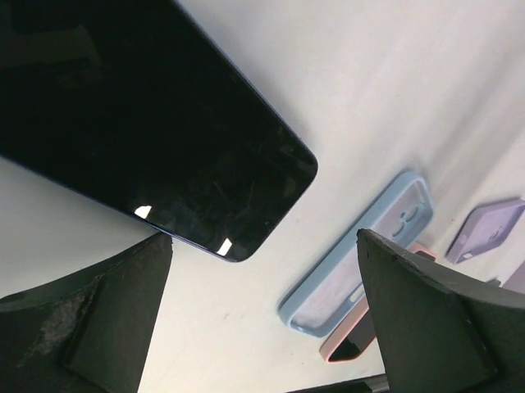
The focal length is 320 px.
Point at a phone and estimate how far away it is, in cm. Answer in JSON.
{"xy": [148, 123], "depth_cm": 11.1}
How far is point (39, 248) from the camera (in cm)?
12.0
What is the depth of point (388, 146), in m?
0.208
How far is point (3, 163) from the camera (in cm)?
10.1
